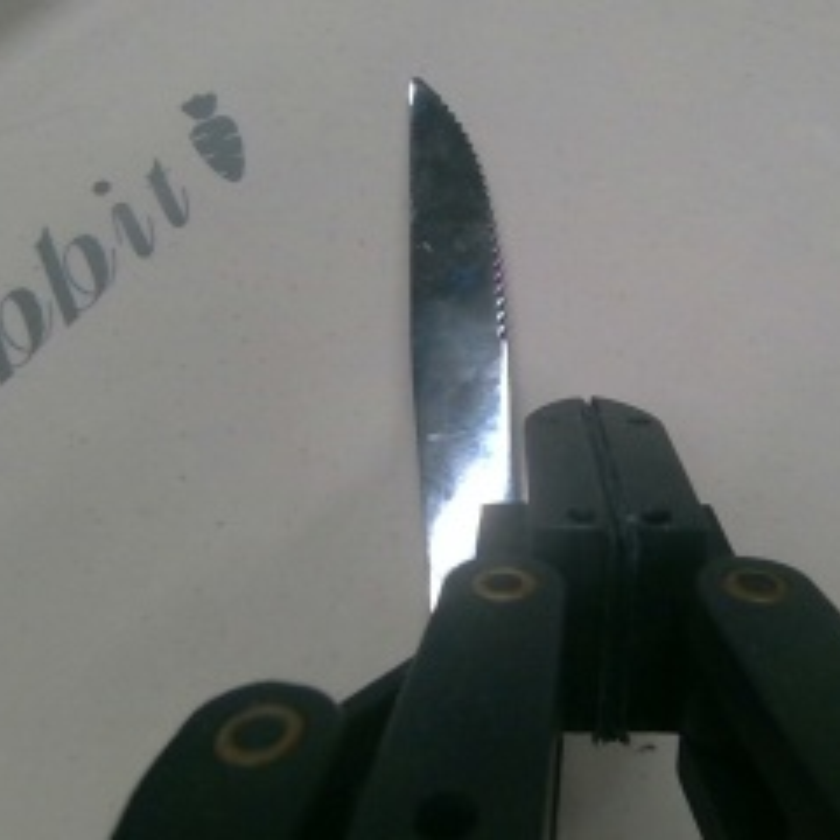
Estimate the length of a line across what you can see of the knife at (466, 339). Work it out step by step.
True size ≈ 1.5 cm
Edges: (410, 343), (504, 337)
Apparent size = √((504 − 410)² + (343 − 337)²) = 94 px
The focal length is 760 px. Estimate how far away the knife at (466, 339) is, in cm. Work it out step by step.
Depth = focal length × true size ÷ apparent size = 760 × 1.5 ÷ 94 = 12.1 cm
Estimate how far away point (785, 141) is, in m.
0.140
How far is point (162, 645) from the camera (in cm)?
10.8
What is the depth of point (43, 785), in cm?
10.1
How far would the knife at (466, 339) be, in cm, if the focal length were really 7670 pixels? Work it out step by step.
Depth = focal length × true size ÷ apparent size = 7670 × 1.5 ÷ 94 = 122.4 cm
